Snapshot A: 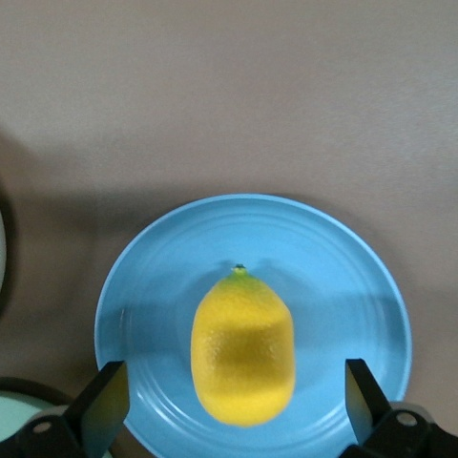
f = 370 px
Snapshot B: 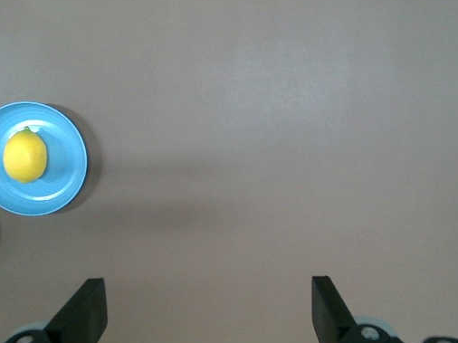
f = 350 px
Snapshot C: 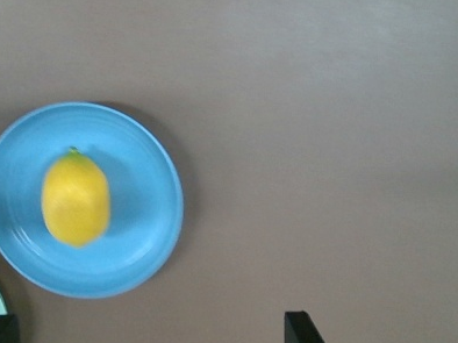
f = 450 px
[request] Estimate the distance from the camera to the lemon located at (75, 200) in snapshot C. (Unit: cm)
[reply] 39.3 centimeters.
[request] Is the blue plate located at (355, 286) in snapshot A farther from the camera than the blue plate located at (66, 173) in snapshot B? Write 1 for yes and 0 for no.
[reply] 0
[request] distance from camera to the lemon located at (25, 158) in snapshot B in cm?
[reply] 55.7 centimeters.
